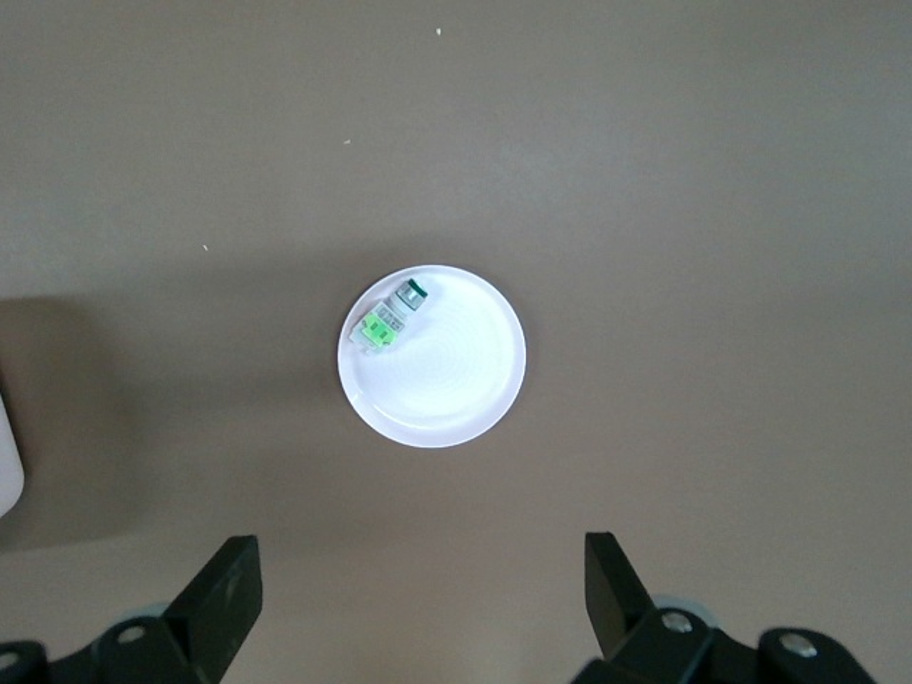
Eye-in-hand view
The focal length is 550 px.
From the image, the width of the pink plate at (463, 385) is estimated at 187 mm.
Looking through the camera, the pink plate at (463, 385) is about 565 mm away.
